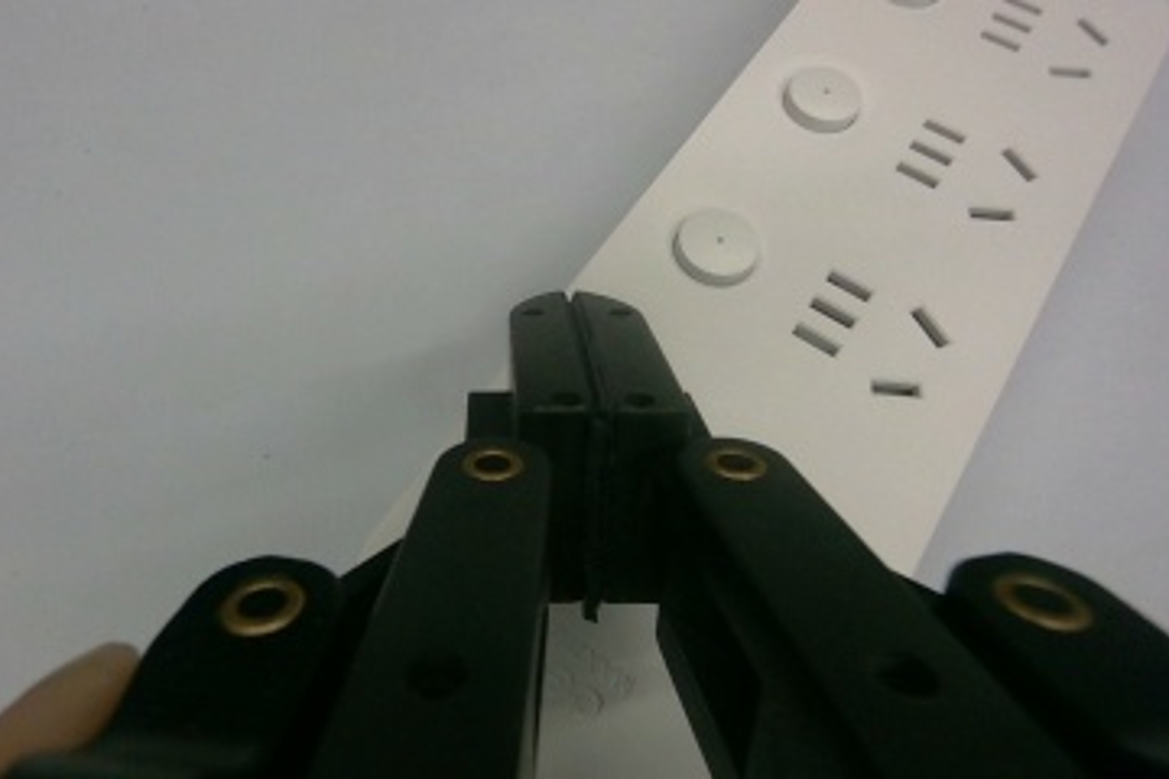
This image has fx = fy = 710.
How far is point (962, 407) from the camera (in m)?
0.119
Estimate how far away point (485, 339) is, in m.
0.162
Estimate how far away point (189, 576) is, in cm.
14.2
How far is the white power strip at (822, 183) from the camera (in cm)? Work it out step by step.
Actual size ≈ 7.1 cm
Edges: (702, 125), (1047, 292)
Size in the image = √((1047 − 702)² + (292 − 125)²) = 383 px
Depth = focal length × actual size / size in the image = 710 × 7.1 / 383 = 13.2 cm
